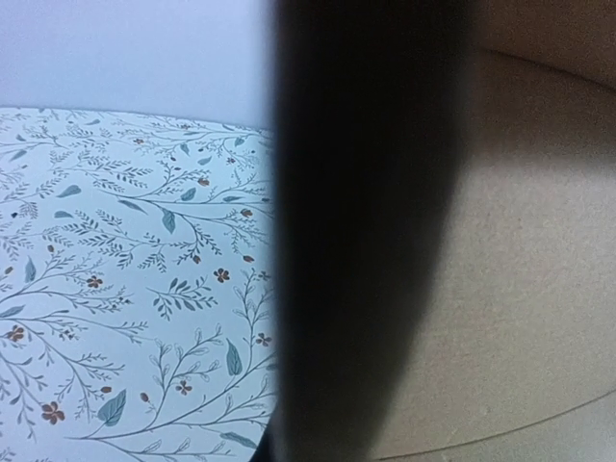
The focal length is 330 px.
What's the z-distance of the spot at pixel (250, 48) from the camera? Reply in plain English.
It's about 18.5 inches away.

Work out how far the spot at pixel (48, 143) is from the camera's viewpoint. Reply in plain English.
Approximately 13.8 inches.

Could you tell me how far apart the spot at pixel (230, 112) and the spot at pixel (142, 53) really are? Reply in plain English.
Roughly 7.3 inches in a straight line.

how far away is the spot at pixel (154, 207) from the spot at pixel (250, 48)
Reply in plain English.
Just about 11.9 inches.

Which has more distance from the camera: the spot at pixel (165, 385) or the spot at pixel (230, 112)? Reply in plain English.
The spot at pixel (230, 112) is the farther one.

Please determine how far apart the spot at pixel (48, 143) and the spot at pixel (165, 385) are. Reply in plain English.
It comes to 14.4 inches.

